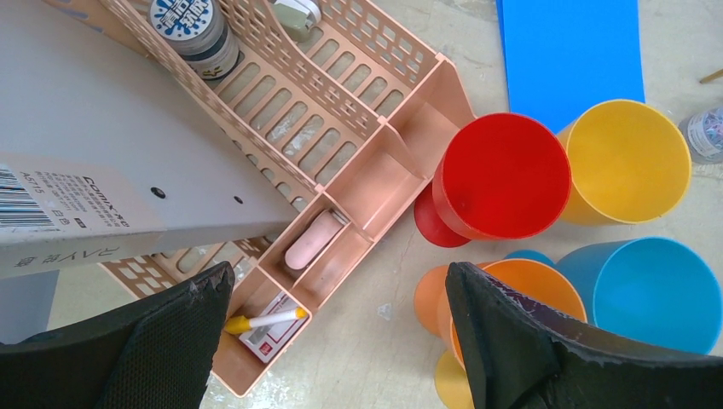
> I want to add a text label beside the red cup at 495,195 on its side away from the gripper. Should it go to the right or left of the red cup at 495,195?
right
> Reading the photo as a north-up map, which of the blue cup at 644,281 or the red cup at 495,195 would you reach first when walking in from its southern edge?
the blue cup
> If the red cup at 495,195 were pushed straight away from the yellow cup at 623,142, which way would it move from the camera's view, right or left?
left
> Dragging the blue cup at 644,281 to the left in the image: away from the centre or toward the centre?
toward the centre
